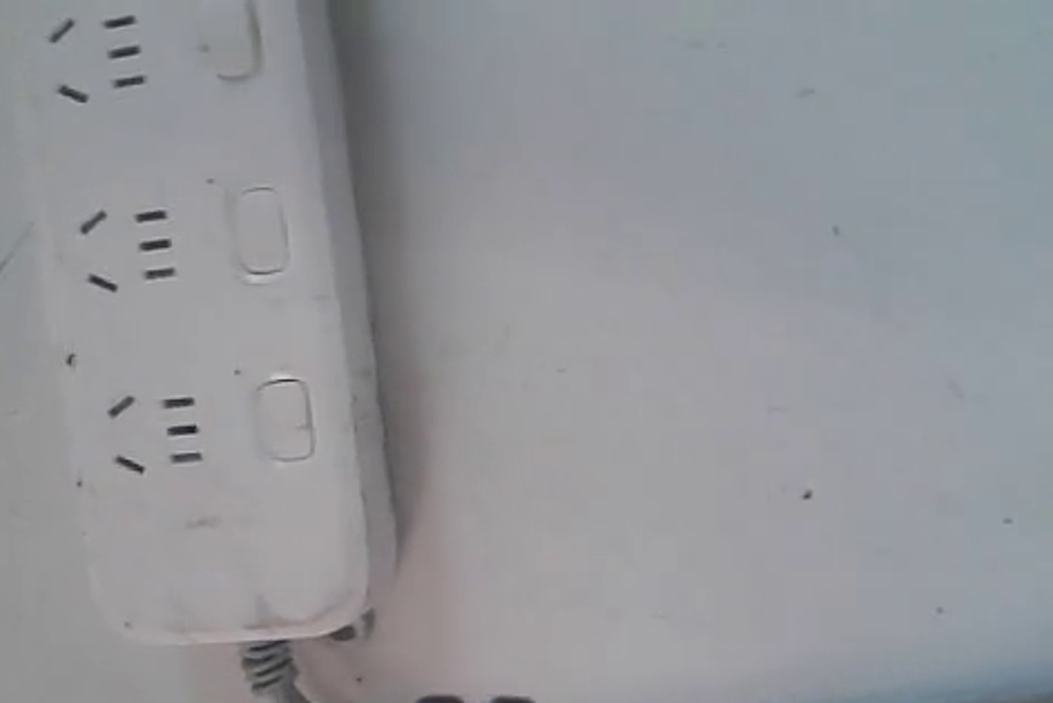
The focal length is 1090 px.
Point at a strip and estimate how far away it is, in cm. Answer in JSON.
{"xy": [208, 335], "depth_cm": 24.1}
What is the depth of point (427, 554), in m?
0.263
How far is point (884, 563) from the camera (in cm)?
23.8
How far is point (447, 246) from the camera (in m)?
0.255
